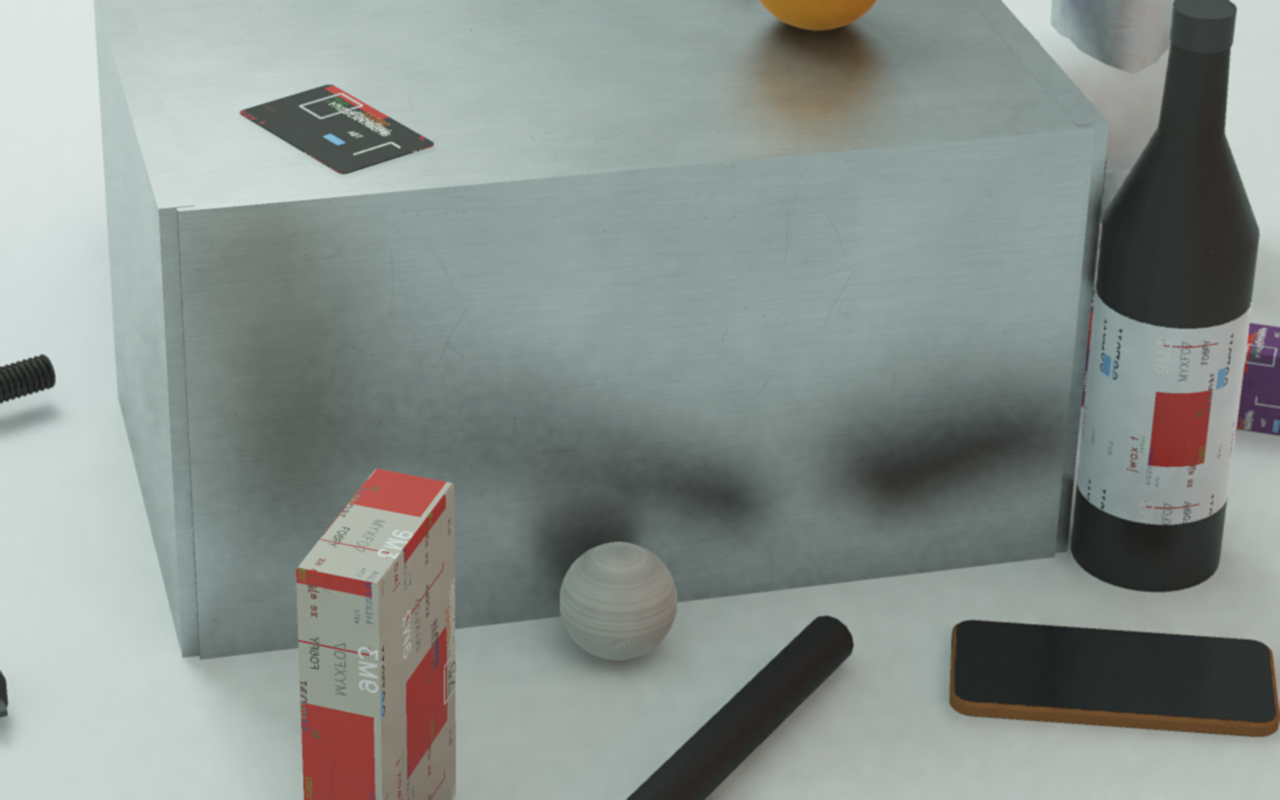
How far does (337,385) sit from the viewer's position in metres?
1.598

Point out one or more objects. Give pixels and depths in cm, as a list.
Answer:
- ball (618, 601): 162.5 cm
- card (336, 129): 161.1 cm

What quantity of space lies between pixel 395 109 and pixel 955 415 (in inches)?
12.36

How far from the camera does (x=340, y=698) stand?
1442 millimetres

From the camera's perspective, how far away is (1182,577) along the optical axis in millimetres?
1722

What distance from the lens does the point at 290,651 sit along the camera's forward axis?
5.447 feet

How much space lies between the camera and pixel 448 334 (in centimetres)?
159.9

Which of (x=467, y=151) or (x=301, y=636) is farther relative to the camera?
(x=467, y=151)

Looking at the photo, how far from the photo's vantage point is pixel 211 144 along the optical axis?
5.235ft

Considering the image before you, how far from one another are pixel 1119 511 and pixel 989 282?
14.0 cm

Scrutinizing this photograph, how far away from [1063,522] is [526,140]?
0.353 metres

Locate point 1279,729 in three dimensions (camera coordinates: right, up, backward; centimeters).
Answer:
(30.2, -15.5, -162.1)

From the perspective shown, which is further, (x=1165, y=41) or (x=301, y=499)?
(x=1165, y=41)

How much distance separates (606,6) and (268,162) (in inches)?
9.67

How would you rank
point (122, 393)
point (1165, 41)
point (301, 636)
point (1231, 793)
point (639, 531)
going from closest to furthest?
point (301, 636) < point (1231, 793) < point (639, 531) < point (122, 393) < point (1165, 41)

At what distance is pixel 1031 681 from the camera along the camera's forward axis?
1637 mm

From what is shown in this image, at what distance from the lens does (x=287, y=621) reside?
65.12 inches

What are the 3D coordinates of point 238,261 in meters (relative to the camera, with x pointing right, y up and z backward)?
(-0.182, 0.063, -1.554)
